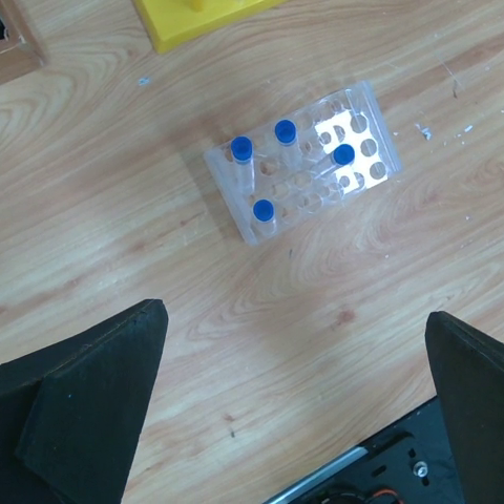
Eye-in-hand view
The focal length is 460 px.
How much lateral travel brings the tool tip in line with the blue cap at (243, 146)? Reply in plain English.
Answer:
From here, 3.4 cm to the left.
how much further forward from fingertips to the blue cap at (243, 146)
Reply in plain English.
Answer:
The blue cap at (243, 146): 14.5 cm.
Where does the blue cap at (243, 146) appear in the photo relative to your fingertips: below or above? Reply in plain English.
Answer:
In the photo, the blue cap at (243, 146) is above the fingertips.
